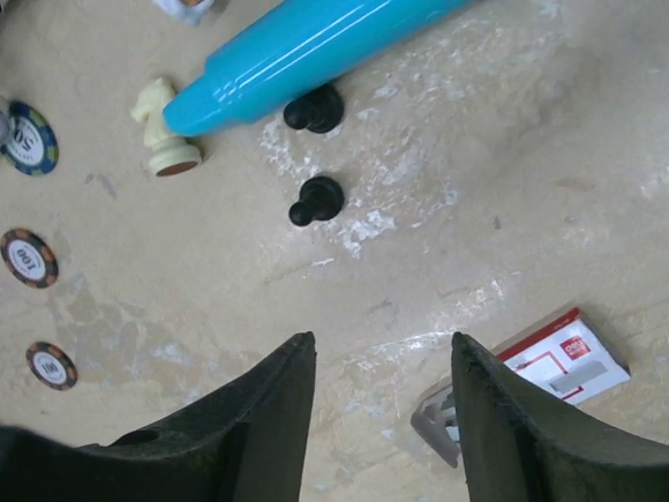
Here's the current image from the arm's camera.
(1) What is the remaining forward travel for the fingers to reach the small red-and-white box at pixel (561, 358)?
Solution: 5 cm
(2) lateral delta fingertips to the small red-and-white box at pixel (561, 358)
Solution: Right 8 cm
